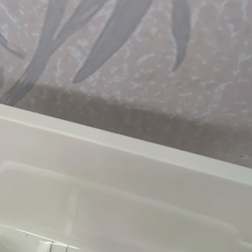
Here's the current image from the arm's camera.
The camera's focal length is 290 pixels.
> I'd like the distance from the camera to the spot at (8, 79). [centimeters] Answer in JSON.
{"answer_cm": 35.2}
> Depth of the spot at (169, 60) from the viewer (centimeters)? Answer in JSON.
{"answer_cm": 33.4}
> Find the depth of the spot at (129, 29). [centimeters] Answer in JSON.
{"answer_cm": 30.6}
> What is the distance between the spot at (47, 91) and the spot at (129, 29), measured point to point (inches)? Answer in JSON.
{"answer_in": 5.2}
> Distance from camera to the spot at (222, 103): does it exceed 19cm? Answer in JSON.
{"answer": true}
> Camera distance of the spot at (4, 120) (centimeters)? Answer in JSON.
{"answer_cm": 19.6}
